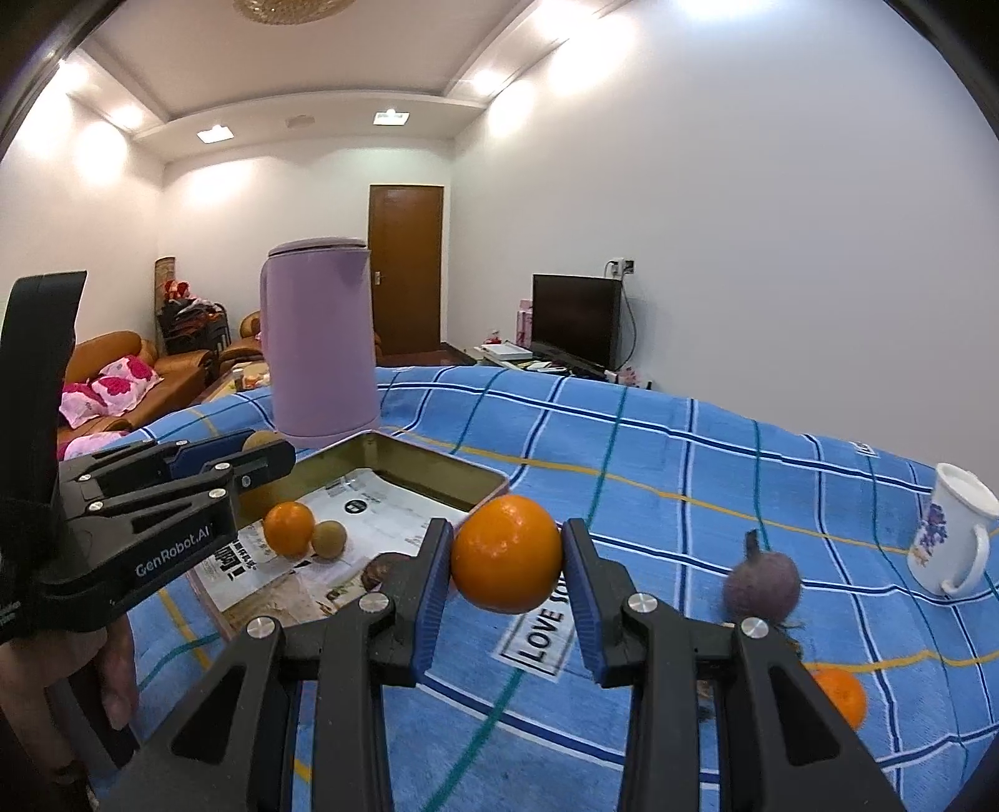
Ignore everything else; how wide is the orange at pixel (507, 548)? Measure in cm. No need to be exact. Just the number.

3

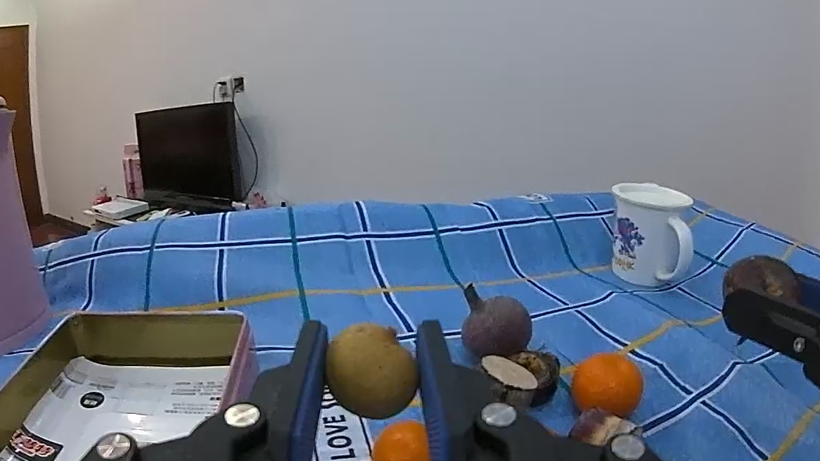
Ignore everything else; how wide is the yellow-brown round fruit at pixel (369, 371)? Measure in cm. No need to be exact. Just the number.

2

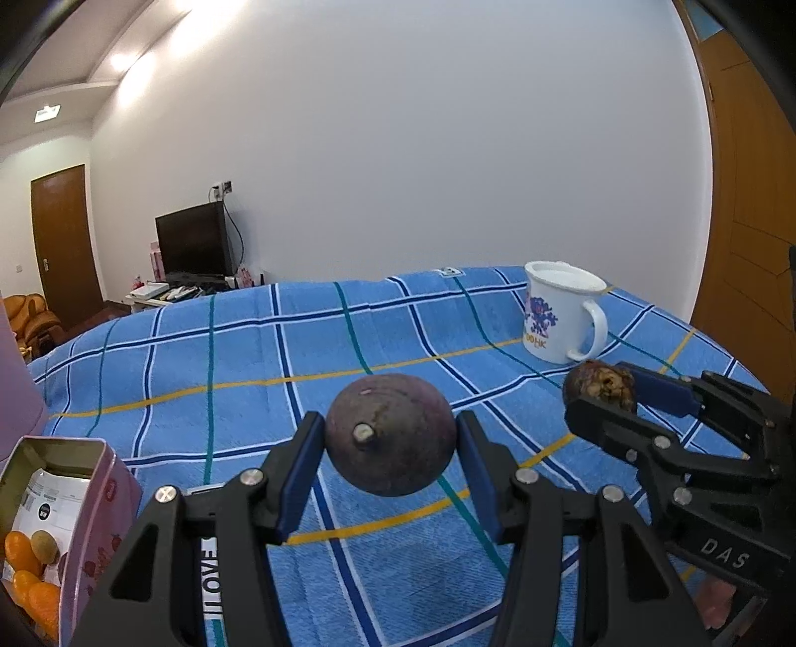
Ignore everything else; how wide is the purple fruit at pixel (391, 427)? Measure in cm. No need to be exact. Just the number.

5

